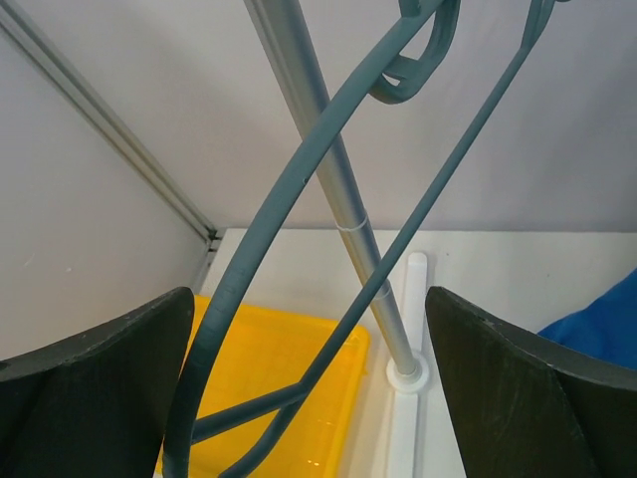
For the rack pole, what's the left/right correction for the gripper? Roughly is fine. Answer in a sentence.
The lateral move that lines the hand up with the rack pole is 1cm left.
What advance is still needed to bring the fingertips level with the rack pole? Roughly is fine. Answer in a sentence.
Looking down the gripper's axis, the fingertips are behind the rack pole by 8cm.
